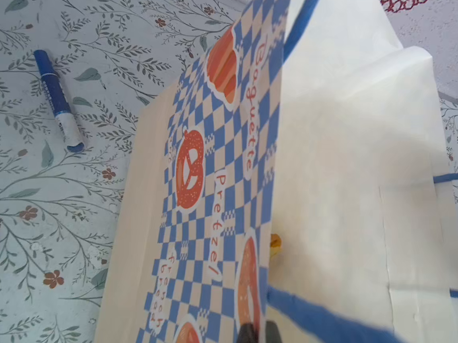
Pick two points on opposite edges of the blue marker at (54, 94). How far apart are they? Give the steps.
Physical span ≈ 13.5 cm
Edges: (37, 50), (77, 152)
Span in the image = √((77 − 37)² + (152 − 50)²) = 110 px
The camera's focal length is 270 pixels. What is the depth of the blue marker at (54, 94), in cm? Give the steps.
Distance from the camera = focal length × physical span ÷ span in the image = 270 × 13.5 ÷ 110 = 33.1 cm
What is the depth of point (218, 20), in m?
0.476
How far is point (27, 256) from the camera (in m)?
0.294
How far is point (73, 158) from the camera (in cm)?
33.4
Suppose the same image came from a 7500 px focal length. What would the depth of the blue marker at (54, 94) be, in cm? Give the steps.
Distance from the camera = focal length × physical span ÷ span in the image = 7500 × 13.5 ÷ 110 = 920.5 cm
